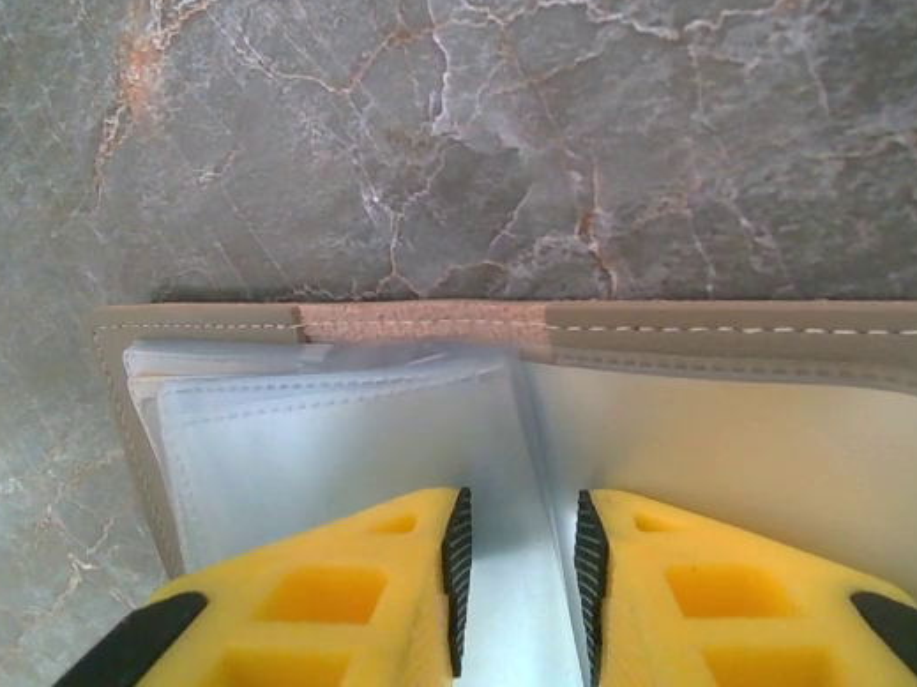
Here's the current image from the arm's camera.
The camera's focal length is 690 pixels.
### Based on the hand-eye camera, up or down to aim at the card holder at (x=801, y=442)?
up

### left or right to line up w/ the card holder at (x=801, y=442)?
right

